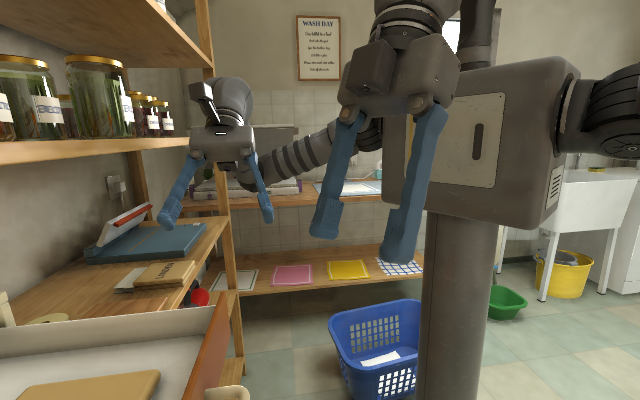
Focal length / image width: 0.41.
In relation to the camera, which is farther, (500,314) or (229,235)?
(500,314)

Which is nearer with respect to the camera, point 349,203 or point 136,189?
point 136,189

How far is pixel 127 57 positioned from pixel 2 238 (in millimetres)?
632

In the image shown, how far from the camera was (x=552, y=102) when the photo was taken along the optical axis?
412 mm

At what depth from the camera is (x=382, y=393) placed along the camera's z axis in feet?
4.01

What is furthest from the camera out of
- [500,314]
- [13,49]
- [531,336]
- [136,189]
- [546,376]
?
[500,314]

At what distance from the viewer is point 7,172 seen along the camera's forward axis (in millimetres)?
628

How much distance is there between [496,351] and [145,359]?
1847mm

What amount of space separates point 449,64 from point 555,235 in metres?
2.21

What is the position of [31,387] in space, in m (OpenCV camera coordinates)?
(-0.226, 0.147, 0.217)

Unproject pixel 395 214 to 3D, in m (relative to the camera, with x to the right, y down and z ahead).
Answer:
(0.057, 0.011, 0.209)

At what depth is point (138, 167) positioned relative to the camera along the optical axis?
3.695 ft

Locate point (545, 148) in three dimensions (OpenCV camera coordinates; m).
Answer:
(0.348, -0.079, 0.427)

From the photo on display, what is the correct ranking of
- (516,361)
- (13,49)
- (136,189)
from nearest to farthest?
(13,49)
(136,189)
(516,361)

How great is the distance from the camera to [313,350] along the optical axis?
62.14 inches

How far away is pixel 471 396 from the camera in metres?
0.68

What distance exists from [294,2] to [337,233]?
203.4 cm

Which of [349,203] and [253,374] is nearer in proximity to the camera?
[253,374]

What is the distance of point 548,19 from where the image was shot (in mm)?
2078

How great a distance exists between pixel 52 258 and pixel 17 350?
2.075ft

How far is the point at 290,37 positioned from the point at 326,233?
6.408 feet

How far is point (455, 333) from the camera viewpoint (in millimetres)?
632

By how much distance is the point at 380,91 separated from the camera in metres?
0.22
